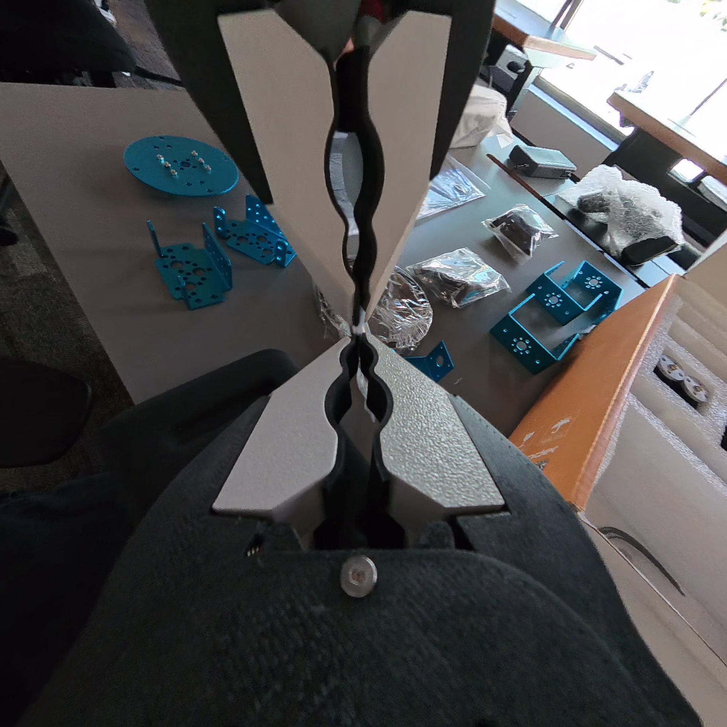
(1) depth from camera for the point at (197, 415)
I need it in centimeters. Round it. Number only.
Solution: 15
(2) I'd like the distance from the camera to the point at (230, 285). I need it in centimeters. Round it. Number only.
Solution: 21
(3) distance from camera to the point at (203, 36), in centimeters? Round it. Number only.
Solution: 7
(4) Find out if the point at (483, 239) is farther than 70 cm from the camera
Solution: no
